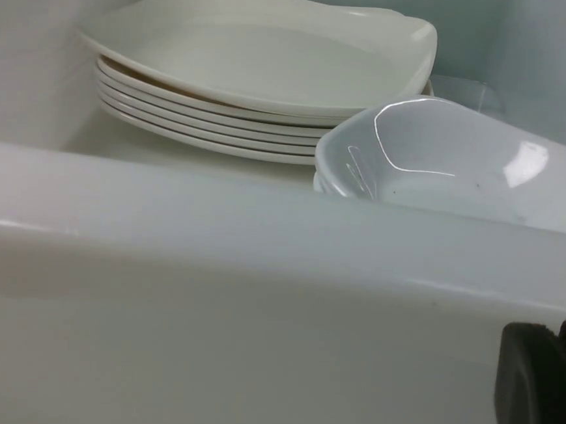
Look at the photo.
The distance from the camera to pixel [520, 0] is 529 mm.
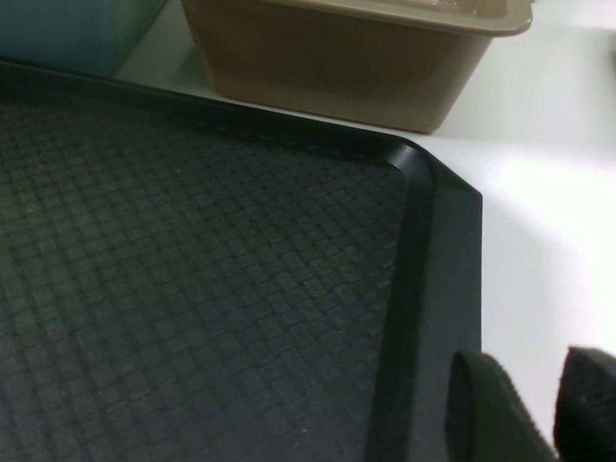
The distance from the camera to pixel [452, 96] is 380 mm.
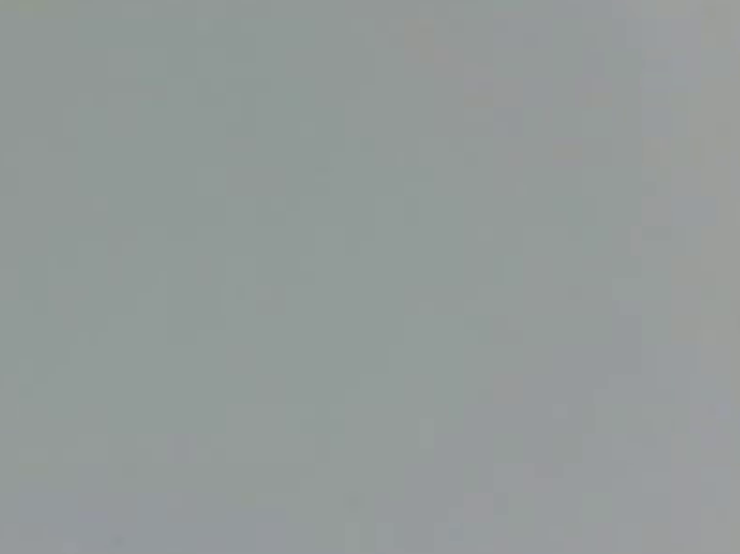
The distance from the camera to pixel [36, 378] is 247 mm.
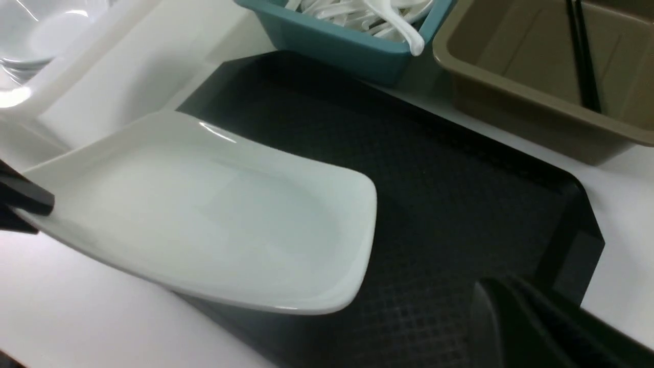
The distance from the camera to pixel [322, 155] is 503 mm.
